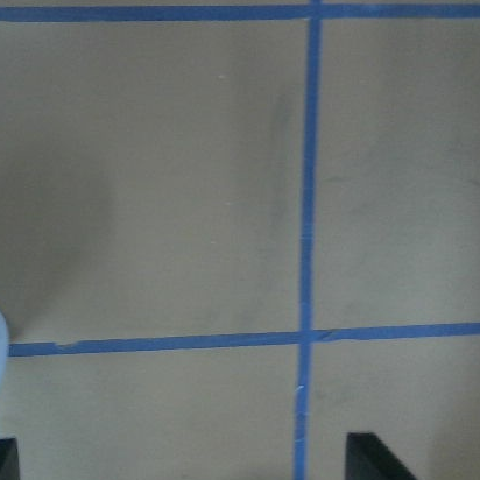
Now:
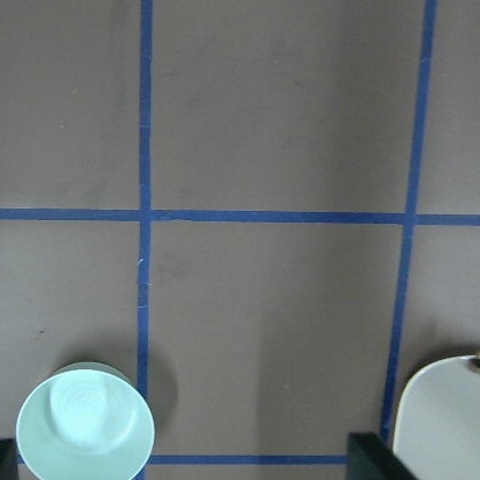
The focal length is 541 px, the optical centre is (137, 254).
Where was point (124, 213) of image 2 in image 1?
[281, 336]
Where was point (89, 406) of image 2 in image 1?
out of view
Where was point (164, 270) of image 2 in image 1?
[326, 397]
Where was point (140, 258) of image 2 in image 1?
[298, 385]
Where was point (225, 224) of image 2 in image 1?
[394, 342]
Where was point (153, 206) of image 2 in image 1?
[314, 326]
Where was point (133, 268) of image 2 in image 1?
[291, 397]
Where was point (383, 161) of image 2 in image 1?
out of view
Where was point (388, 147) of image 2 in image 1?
out of view
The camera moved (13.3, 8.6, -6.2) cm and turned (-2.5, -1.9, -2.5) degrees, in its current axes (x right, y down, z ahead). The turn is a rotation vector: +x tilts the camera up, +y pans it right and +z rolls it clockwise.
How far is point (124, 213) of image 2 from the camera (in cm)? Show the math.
In image 1: (281, 336)
Lens distortion: small
With the camera's turn undone = (281, 336) rotated by (2.5, 1.9, 2.5) degrees = (296, 319)
Parallax in x = 296 - 124 = 172 px
Pixels from centre = 296 - 137 = 159 px
Depth = (focal length * move right - pixels from centre * move ahead) / parallax = (541 * 13.3 - 159 * (-6.2)) / 172 = (7195.3 - (-985.8)) / 172 = 8181.1 / 172 = 47.6 cm
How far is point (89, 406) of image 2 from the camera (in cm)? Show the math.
In image 1: out of view, so can't triangulate
Estimated depth ≈ 51.1 cm
